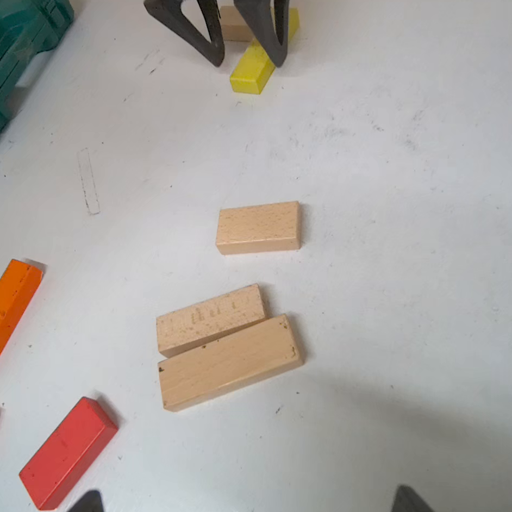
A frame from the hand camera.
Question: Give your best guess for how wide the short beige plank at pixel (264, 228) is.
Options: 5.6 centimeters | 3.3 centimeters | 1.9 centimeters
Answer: 3.3 centimeters

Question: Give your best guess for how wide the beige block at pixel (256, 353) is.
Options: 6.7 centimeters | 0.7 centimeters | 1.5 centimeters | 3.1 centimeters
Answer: 3.1 centimeters

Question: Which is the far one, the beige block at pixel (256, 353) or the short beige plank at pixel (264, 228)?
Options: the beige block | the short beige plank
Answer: the short beige plank

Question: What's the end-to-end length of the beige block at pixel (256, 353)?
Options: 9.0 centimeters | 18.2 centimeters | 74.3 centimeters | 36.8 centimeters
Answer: 9.0 centimeters

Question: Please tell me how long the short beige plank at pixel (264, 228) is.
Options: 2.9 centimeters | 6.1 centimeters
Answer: 6.1 centimeters

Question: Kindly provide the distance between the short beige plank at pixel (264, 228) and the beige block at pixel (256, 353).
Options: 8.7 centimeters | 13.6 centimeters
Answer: 8.7 centimeters

